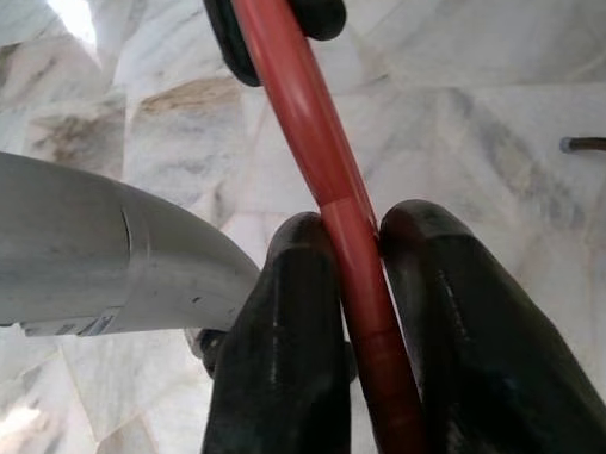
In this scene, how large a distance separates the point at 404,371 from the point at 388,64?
1085 mm

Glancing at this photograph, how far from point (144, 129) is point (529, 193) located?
884mm

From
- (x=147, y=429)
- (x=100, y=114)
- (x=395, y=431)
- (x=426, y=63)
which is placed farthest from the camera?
(x=100, y=114)

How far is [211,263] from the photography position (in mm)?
350

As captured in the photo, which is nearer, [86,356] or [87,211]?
[87,211]

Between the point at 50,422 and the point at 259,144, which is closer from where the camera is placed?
the point at 50,422

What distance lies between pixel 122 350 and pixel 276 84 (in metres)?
0.92

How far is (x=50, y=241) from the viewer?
24.8cm

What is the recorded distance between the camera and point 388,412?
78mm

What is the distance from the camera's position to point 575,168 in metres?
0.83

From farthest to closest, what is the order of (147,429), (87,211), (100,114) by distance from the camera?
1. (100,114)
2. (147,429)
3. (87,211)

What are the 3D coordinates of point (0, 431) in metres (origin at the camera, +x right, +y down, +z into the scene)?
(-0.559, 0.379, 0.895)

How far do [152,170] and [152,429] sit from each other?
0.56m

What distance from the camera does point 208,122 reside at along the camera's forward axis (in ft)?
3.75

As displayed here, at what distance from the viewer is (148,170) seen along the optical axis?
111.4 cm

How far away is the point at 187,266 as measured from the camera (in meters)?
0.33

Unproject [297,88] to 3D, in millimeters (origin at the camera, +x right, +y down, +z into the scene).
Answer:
(-1, -25, 88)

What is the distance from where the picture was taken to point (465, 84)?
0.98 meters

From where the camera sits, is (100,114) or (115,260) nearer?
(115,260)

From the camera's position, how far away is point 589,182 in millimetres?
812

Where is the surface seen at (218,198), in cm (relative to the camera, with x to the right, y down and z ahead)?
(-17.5, -5.9, 101.3)

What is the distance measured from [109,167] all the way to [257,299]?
119.3cm

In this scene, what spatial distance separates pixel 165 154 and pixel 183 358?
1.625ft
